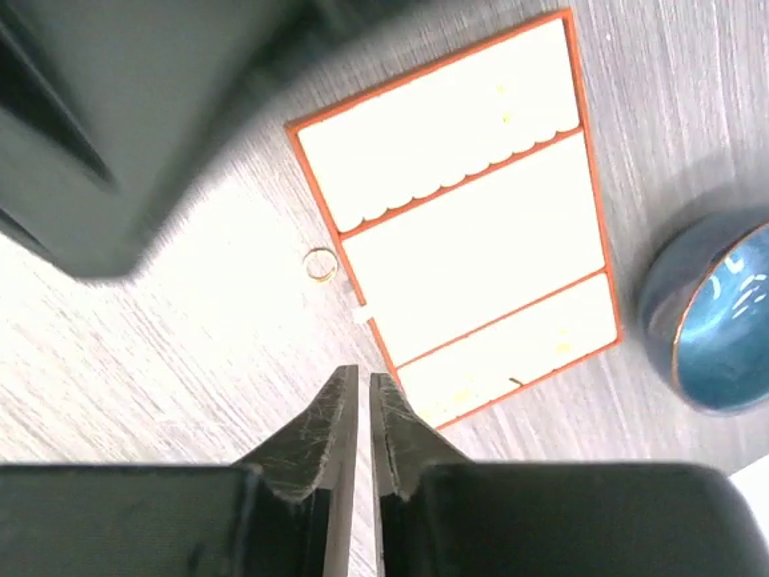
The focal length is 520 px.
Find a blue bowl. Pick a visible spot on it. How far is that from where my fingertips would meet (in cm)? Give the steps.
Where the fingertips would meet: pixel (361, 382), depth ≈ 14.9 cm
Blue bowl: pixel (717, 300), depth ≈ 37.6 cm
Ahead = object depth - fingertip depth = 37.6 - 14.9 = 22.7 cm
Right of the fingertips ≈ 25.5 cm
Down from the fingertips ≈ -3.2 cm
Straight-line distance = √(ahead² + right² + down²) = √(22.7² + 25.5² + (-3.2)²) = 34.3 cm
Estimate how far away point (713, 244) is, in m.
0.305
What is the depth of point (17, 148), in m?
0.070
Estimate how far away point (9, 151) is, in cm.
7.0
